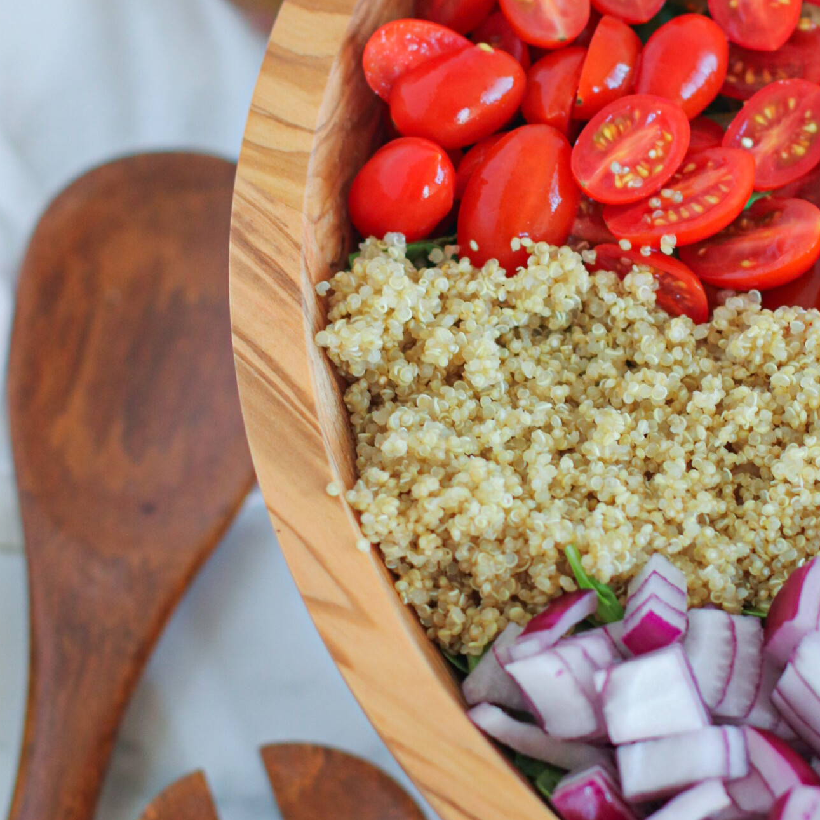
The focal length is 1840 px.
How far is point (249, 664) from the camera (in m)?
0.431
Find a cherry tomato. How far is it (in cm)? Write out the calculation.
Position in the image: (517, 198)
Edge pixels: (477, 265), (558, 131)
Size in the image = √((558 − 477)² + (265 − 131)²) = 157 px
True size ≈ 3.1 cm
Distance = focal length × true size / size in the image = 1840 × 3.1 / 157 = 36.3 cm
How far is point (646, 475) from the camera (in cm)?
35.0
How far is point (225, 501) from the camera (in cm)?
43.5
